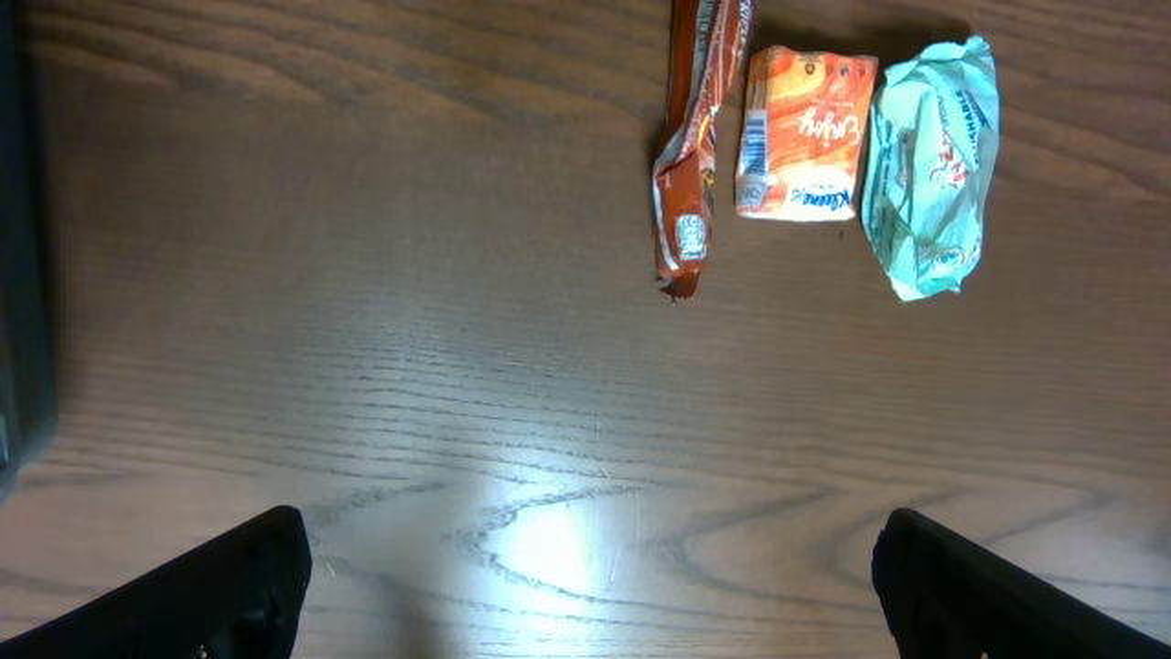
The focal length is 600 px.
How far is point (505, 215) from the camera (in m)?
0.28
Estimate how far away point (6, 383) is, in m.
0.24
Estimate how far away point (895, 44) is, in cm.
28.9
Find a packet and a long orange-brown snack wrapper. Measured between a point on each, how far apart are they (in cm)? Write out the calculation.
Packet: at (811, 88), depth ~ 25.7 cm
Long orange-brown snack wrapper: at (721, 26), depth ~ 24.3 cm
Offset across the image ~ 4.6 cm
Depth offset = 25.7 - 24.3 = 1.4 cm
Distance = sqrt(offset across the image**2 + depth offset**2) = sqrt(4.6**2 + 1.4**2) = 4.8 cm
